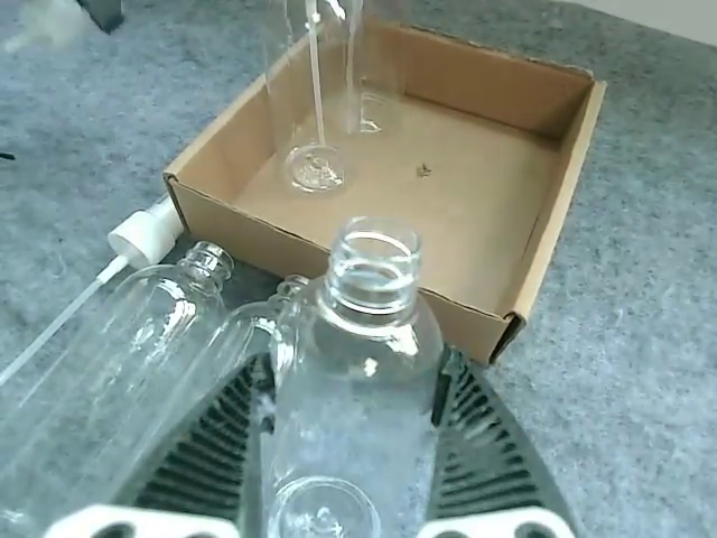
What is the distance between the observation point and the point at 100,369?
0.657 ft

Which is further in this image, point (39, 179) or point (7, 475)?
point (39, 179)

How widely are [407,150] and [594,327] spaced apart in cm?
13.3

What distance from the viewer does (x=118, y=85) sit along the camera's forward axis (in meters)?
0.31

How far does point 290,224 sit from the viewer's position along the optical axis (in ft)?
0.80

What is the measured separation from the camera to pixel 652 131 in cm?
29.7

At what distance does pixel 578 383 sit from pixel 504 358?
0.099 ft

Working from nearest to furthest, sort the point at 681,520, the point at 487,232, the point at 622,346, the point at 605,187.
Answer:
the point at 681,520
the point at 622,346
the point at 487,232
the point at 605,187

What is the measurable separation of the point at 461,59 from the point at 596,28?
0.493 ft

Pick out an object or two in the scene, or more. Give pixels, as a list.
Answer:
- clear bottle (364, 326)

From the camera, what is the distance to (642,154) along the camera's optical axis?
28.5 cm

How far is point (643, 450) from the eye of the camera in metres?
0.19

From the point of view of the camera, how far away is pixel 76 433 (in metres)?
0.19

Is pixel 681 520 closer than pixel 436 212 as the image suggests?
Yes

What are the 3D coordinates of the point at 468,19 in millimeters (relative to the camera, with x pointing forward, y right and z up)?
(363, 70, 179)

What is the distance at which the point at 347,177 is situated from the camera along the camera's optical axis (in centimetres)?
26.5

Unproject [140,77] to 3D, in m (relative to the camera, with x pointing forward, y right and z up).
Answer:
(0.312, -0.142, 0.118)

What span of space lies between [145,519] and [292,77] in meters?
0.24
